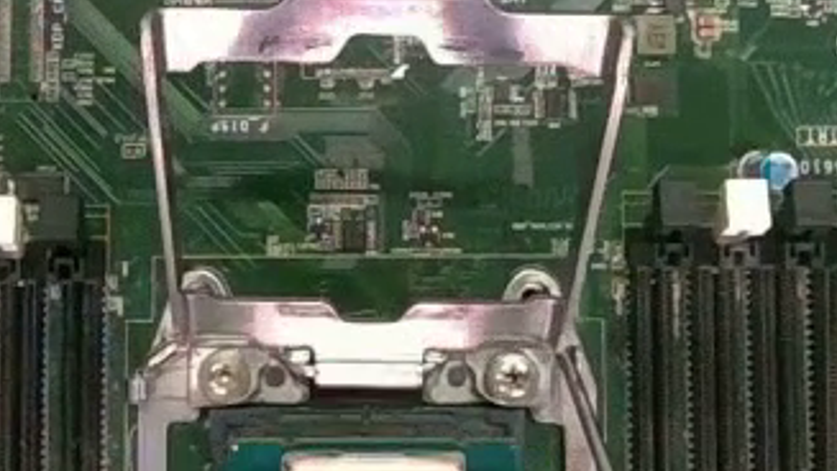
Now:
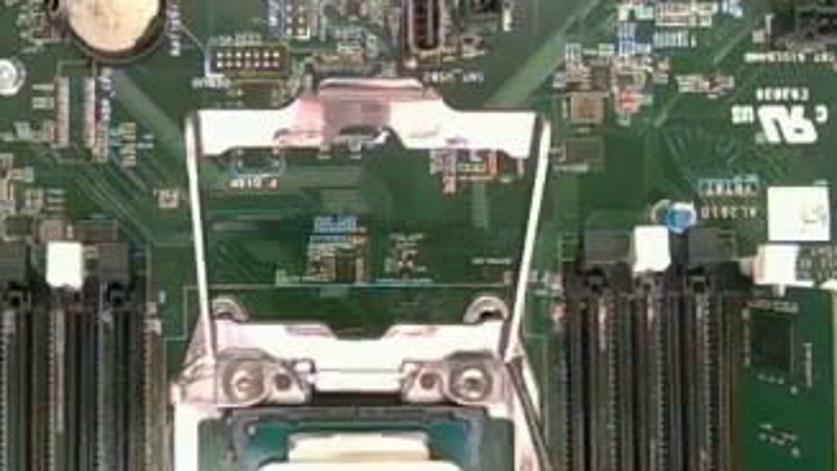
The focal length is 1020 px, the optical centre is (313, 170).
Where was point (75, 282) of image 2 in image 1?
[8, 245]
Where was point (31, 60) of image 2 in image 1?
out of view
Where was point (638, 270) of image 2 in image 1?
[729, 234]
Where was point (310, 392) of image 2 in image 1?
[309, 389]
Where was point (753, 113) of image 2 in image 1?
out of view
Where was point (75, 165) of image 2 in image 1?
[18, 104]
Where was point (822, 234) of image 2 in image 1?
out of view
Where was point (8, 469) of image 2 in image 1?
out of view
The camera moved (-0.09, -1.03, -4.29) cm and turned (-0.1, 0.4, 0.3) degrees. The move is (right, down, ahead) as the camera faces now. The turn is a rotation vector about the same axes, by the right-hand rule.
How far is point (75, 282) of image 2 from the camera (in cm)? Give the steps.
Same point in image 1: (8, 245)
Lens distortion: small
Corrected for the turn = (8, 245) rotated by (0.1, -0.4, -0.3) degrees = (1, 245)
Parallax in x = 1 - 75 = -74 px
Pixels from centre = 1 - 313 = -312 px
Depth = (focal length * move right - pixels from centre * move ahead) / parallax = (1020 * (-0.09) - (-312) * (-4.29)) / (-74) = (-91.8 - 1338.48) / (-74) = -1430.28 / (-74) = 19.3 cm
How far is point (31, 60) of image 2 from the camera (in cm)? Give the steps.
Same point in image 1: out of view, so can't triangulate
Estimated depth ≈ 21.7 cm
